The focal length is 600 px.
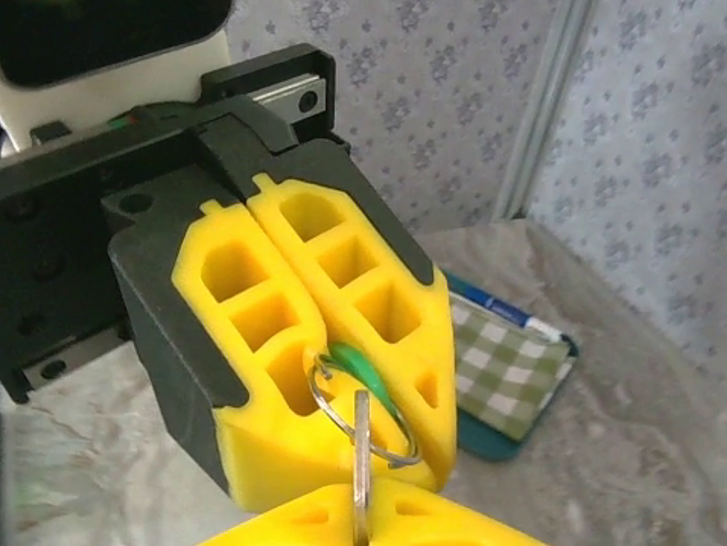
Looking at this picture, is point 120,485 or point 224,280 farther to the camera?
point 120,485

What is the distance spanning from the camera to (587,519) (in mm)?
527

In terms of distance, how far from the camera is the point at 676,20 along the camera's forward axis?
691 mm

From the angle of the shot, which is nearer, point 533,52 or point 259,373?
point 259,373

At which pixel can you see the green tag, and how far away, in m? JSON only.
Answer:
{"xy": [364, 367], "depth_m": 0.104}

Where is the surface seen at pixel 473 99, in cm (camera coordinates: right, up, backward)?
(15.2, 24.0, -83.1)

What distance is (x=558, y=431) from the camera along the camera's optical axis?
1.980 ft

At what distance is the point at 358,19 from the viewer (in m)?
0.69

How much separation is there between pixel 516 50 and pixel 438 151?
167 mm

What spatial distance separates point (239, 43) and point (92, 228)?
1.925 feet

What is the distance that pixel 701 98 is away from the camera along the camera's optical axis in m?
0.68

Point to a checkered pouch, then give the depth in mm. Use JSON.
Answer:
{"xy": [510, 361], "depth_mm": 661}

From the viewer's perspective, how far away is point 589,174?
0.84 meters

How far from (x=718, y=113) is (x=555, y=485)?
445 mm

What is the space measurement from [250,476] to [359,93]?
2.287ft

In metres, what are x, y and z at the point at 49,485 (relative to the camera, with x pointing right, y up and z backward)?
(-0.265, -0.180, -0.488)

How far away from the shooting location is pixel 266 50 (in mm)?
666

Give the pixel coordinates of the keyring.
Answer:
[388, 432]

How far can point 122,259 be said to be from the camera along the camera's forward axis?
0.10 meters

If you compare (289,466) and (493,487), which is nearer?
(289,466)
